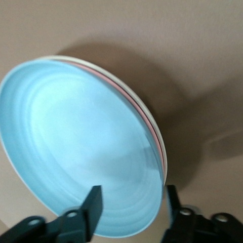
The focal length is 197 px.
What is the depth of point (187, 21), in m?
0.14
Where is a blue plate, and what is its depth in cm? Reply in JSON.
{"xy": [75, 147], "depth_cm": 22.2}
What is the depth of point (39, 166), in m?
0.24
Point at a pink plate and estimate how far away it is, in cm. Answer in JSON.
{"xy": [150, 126], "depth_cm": 16.2}
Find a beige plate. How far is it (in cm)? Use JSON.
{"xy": [123, 87], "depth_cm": 16.0}
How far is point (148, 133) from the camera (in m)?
0.16
